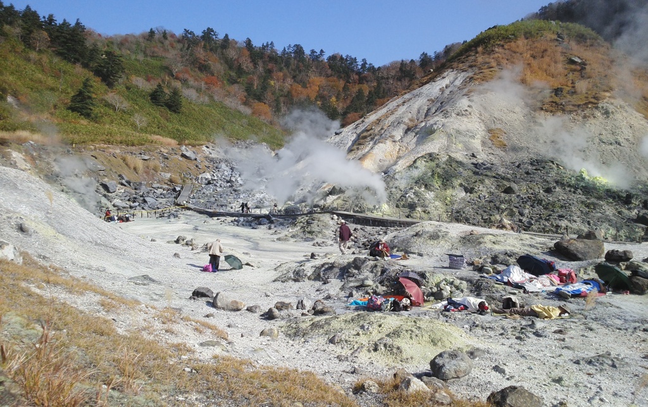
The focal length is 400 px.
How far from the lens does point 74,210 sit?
13.0 m

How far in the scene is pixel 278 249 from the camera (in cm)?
1789

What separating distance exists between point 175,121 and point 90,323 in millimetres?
51200

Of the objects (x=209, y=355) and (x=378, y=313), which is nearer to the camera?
(x=209, y=355)

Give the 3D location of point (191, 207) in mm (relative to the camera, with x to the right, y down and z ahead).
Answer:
(-9811, 281, 29578)

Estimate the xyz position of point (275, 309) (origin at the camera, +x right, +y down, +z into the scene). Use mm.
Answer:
(-1041, 2286, 8594)

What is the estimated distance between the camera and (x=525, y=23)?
41.8 m

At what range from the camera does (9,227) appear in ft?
32.2

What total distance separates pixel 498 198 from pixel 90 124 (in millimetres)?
37517

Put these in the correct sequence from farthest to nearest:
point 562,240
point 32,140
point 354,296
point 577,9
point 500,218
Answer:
point 577,9, point 32,140, point 500,218, point 562,240, point 354,296

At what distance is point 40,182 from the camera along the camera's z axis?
13.3m

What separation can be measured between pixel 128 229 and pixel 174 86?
153ft

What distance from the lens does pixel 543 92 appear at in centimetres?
3241

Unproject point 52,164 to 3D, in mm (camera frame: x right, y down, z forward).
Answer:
(-18808, -2715, 27656)

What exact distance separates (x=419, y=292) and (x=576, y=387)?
4.30 m

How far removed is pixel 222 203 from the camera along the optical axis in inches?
1228

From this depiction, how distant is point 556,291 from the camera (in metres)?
9.59

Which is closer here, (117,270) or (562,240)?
(117,270)

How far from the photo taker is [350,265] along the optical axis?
12289 mm

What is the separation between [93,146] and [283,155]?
1623 cm

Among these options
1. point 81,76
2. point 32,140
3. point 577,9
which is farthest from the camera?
point 577,9

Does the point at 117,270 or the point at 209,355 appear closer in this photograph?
the point at 209,355

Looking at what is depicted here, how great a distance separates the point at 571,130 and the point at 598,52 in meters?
15.0
